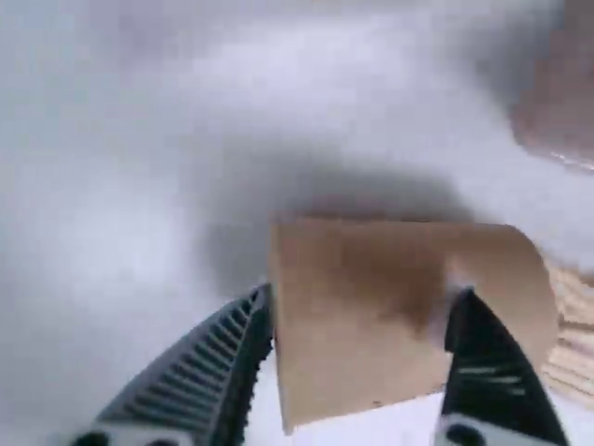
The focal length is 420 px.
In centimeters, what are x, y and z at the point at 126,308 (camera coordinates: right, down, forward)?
(-7.4, 3.6, 18.4)

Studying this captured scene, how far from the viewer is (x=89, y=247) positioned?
0.178 meters

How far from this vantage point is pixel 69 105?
6.46 inches

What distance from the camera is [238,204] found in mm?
173

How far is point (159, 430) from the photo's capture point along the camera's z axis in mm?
78

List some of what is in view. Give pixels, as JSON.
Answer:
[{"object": "gripped cup", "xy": [372, 269]}]

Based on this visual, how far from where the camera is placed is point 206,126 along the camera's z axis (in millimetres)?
166

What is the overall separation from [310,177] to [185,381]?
10.0 cm

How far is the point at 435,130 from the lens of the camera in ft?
0.542

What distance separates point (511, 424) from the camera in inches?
3.00

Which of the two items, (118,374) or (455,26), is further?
(118,374)

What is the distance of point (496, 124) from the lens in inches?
6.48

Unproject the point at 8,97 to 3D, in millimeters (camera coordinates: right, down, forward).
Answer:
(-112, -50, 163)

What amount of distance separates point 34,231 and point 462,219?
0.585 feet

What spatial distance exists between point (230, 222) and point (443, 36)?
109mm

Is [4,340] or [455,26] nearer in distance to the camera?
[455,26]

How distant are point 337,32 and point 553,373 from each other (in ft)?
0.575
